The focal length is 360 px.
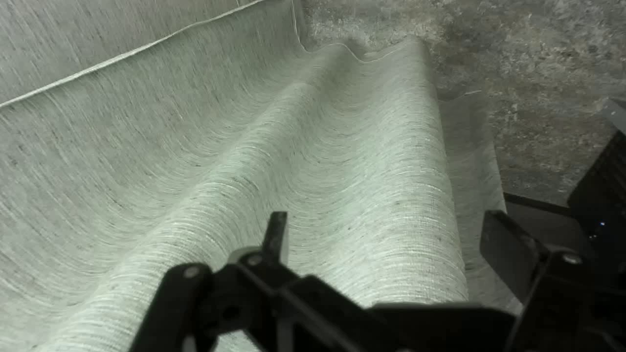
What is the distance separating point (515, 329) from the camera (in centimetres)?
7.7

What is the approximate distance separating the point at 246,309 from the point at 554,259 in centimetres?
10.0

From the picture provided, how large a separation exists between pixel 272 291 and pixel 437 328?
0.043 meters

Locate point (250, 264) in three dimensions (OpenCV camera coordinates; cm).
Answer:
(-2.0, 2.7, 11.2)

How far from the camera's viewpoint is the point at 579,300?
0.089 meters

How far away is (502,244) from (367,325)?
88 mm

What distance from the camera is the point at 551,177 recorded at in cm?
120.1

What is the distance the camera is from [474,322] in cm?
9.1

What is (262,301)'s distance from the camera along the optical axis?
0.104 metres

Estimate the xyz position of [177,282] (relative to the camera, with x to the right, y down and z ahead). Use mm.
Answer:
(-40, 30, 103)

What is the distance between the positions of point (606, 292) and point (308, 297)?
9.5cm

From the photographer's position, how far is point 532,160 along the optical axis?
46.79 inches

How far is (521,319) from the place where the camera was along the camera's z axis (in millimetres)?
80

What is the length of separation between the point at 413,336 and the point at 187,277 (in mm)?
64

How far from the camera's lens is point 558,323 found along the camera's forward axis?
0.081m

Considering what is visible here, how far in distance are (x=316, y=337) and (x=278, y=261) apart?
0.119 feet

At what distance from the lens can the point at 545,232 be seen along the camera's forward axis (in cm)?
121.8

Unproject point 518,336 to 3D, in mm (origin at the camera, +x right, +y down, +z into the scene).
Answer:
(42, 33, 75)
